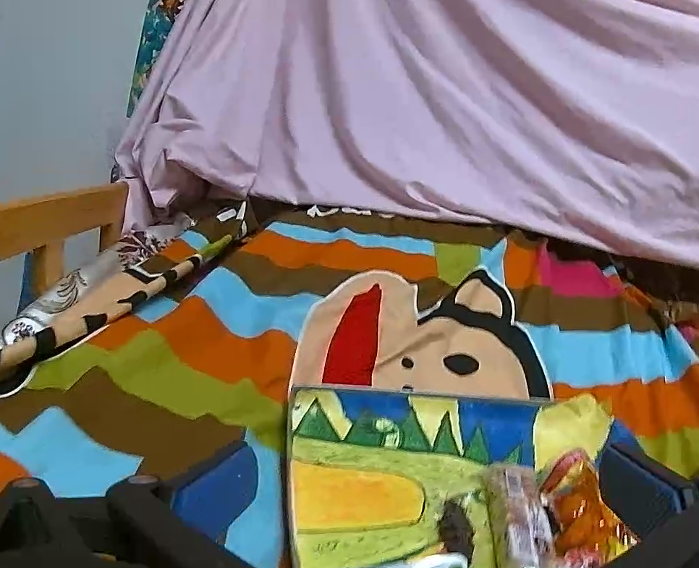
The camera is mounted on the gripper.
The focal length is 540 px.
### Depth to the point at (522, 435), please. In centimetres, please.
52.5 cm

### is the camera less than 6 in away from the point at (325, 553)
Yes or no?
No

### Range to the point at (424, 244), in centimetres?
73.4 cm

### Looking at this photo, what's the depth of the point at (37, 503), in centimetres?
8.0 cm

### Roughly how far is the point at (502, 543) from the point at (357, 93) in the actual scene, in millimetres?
722 mm

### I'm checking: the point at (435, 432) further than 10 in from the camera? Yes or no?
Yes

